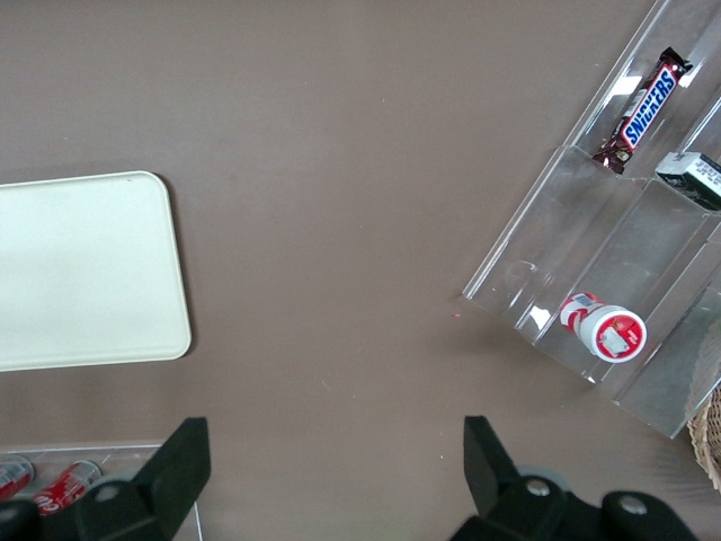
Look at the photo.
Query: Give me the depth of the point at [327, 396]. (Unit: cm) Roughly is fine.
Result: approx. 63 cm
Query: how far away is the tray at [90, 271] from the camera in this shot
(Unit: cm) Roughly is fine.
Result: approx. 62 cm
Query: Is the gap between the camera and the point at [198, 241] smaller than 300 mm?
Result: no
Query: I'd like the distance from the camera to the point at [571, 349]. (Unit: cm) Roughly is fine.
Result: approx. 59 cm
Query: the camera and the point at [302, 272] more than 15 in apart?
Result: yes
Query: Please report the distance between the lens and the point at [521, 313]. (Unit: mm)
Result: approx. 596 mm
